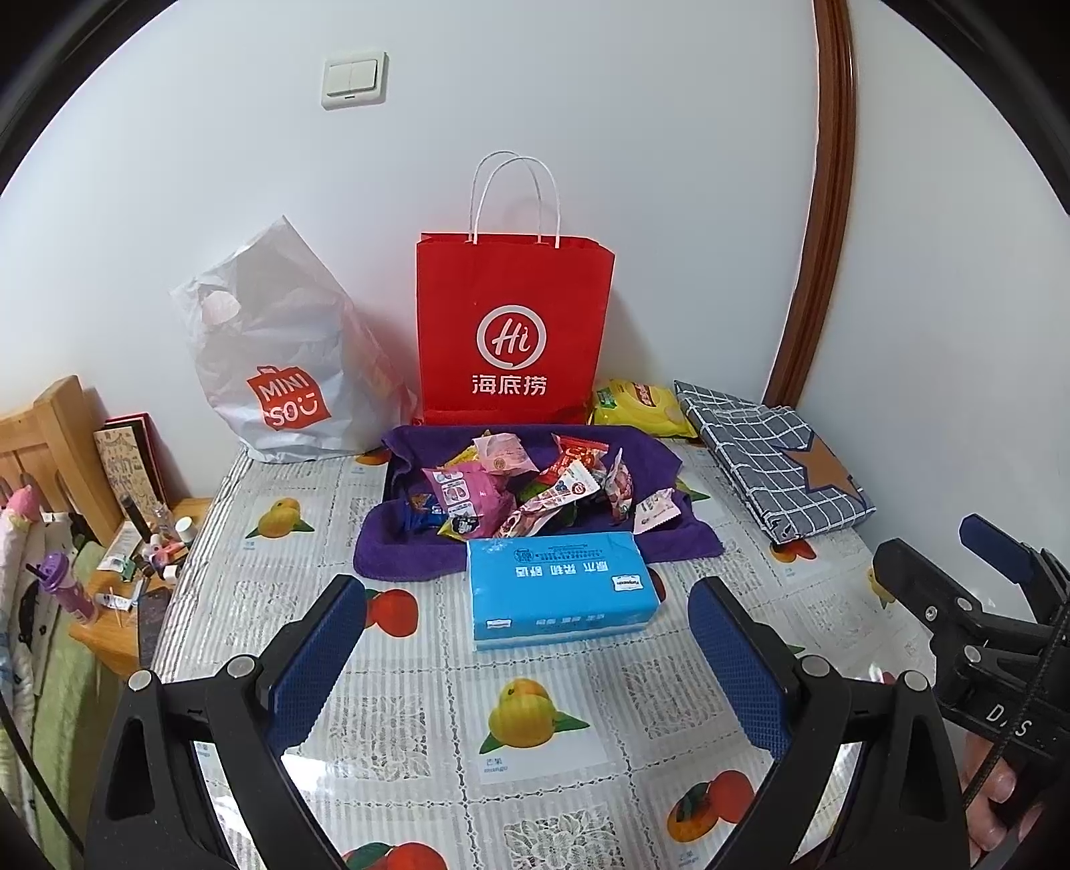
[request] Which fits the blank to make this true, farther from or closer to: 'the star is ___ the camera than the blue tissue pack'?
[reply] Farther from
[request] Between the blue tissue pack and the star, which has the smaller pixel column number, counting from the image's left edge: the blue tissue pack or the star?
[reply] The blue tissue pack
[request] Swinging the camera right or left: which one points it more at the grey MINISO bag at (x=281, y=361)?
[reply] Left
